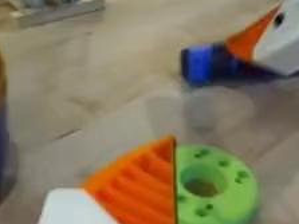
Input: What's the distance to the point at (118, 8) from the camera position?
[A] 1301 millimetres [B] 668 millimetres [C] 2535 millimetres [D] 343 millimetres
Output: [B]
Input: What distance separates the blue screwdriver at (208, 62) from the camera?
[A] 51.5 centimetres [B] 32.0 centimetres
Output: [A]
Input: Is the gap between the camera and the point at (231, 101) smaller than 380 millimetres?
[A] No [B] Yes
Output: [A]
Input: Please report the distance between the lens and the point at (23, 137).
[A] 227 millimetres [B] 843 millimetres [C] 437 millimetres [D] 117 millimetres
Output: [C]
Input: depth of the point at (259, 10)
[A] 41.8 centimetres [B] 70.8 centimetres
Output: [B]
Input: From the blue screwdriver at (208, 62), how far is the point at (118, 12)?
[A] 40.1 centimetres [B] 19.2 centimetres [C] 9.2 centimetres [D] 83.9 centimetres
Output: [B]
